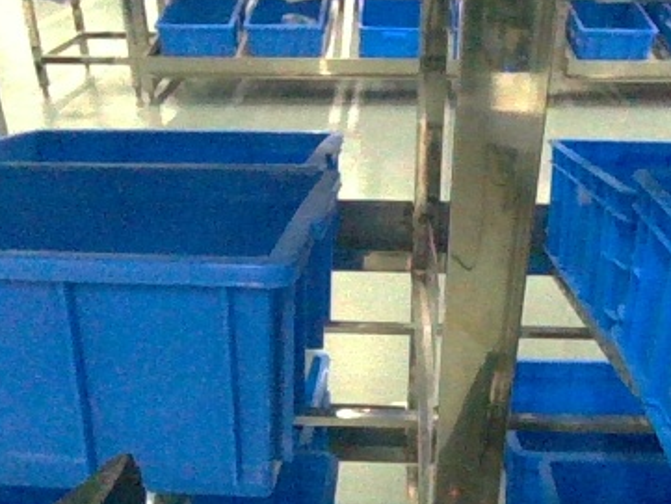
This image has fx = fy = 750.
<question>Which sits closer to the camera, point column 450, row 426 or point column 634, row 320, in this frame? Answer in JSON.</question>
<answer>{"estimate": "point column 450, row 426"}</answer>
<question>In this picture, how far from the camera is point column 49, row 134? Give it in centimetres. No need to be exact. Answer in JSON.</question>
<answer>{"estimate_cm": 113}</answer>
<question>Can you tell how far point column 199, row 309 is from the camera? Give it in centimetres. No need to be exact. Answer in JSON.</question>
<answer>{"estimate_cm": 47}</answer>
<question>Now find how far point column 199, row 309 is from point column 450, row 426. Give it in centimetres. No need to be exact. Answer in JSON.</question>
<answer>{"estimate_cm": 17}</answer>
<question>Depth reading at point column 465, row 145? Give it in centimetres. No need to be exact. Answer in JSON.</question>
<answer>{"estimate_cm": 32}</answer>
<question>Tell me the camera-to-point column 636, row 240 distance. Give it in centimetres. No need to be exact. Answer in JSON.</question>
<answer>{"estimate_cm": 63}</answer>
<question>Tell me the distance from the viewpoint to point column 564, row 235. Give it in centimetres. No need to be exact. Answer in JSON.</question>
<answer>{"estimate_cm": 98}</answer>
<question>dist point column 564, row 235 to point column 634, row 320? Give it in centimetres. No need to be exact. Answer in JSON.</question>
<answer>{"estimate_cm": 35}</answer>
